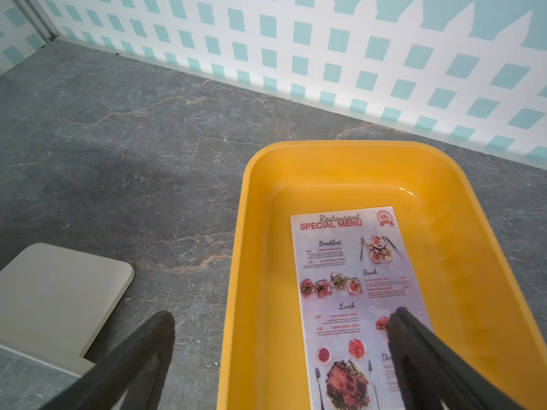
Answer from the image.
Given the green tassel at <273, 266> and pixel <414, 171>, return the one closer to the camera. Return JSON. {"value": null}
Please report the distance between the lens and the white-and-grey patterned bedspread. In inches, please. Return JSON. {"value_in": null}
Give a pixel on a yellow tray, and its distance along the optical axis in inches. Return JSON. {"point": [490, 284], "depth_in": 8.7}
